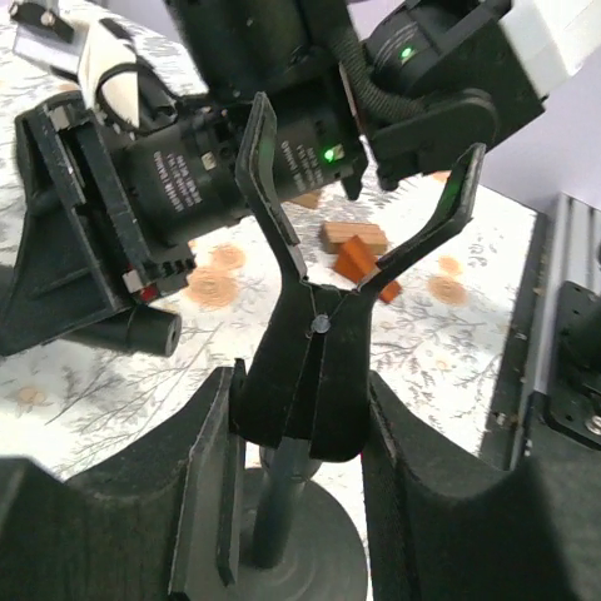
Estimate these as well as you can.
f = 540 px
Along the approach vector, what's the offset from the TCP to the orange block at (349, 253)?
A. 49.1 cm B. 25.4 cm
B.

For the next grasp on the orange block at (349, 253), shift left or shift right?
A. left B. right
B.

